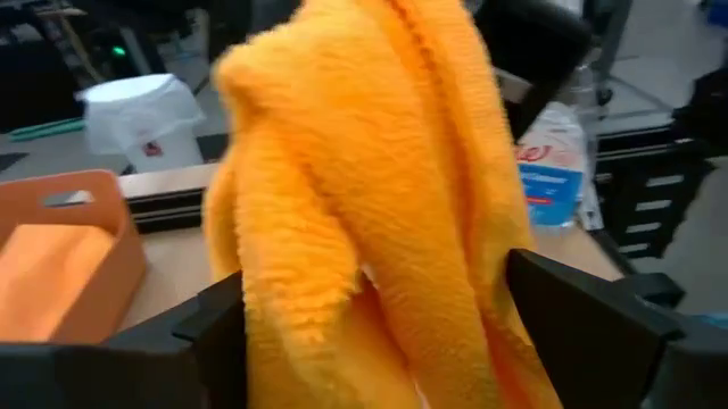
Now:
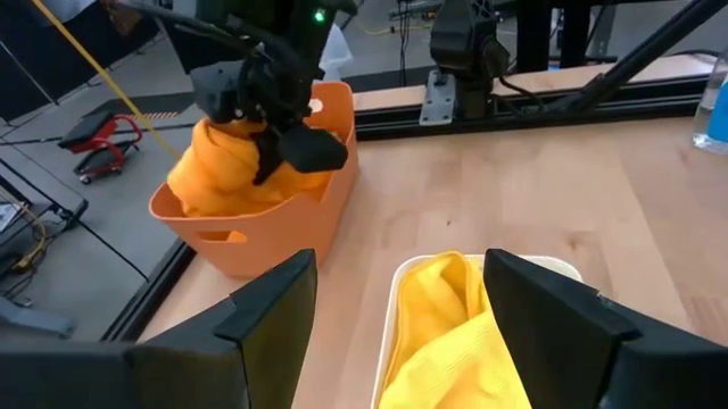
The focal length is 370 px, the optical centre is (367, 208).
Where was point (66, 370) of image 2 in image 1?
on the gripper
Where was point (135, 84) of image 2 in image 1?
out of view
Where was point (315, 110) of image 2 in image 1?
[82, 203]
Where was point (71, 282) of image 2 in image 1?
out of view
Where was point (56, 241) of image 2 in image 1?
out of view
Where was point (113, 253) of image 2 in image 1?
out of view
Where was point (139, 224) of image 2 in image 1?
out of view
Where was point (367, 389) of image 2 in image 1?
out of view
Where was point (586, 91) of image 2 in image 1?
hidden
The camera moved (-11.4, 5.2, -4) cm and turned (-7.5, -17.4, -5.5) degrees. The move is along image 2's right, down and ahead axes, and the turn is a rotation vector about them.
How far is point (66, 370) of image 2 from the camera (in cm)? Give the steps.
Match in image 1: it moves with the camera, so can't triangulate
Depth ≈ 3.5 cm
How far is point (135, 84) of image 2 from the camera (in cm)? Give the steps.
Match in image 1: out of view, so can't triangulate
Depth ≈ 441.8 cm
